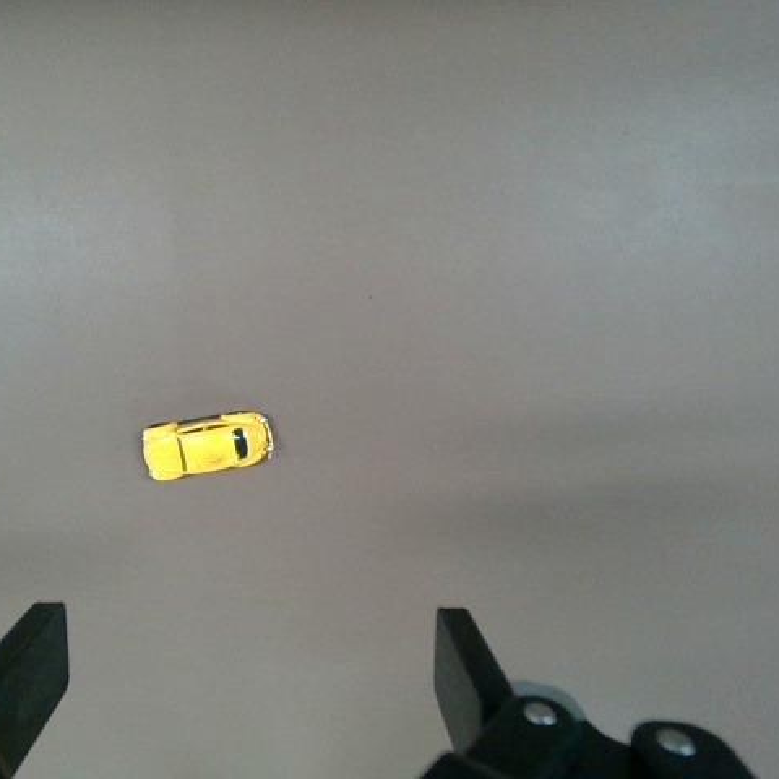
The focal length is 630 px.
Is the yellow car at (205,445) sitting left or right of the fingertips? left
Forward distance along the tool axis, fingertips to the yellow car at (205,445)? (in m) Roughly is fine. 0.35
